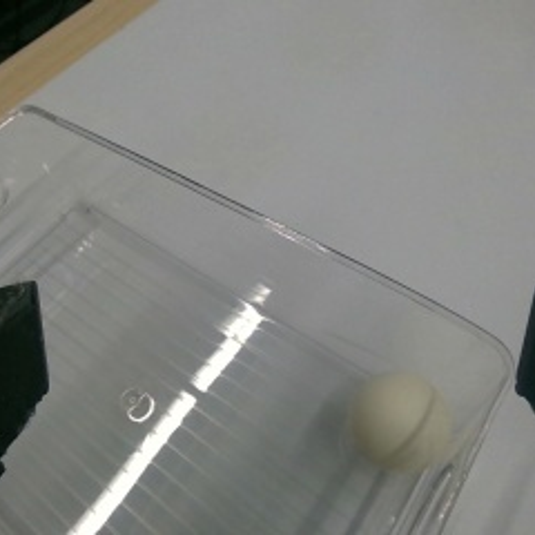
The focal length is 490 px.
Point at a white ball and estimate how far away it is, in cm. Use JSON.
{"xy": [400, 417], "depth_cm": 18.2}
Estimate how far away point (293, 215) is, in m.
0.299
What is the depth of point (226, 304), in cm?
26.7
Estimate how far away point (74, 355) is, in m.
0.259
